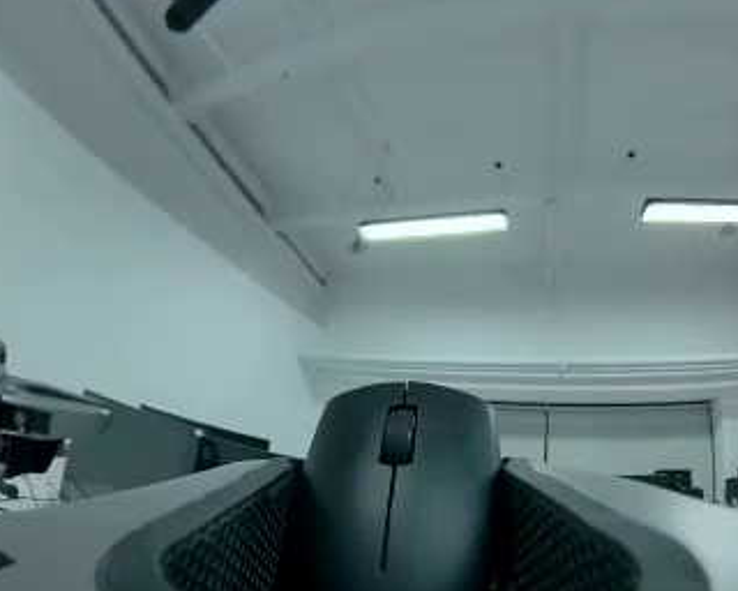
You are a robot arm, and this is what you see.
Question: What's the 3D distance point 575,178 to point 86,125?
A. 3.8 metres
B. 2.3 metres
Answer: A

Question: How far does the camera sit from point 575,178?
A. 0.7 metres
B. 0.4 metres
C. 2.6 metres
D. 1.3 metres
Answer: C

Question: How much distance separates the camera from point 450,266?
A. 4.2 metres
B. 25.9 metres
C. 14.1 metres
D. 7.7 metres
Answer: A

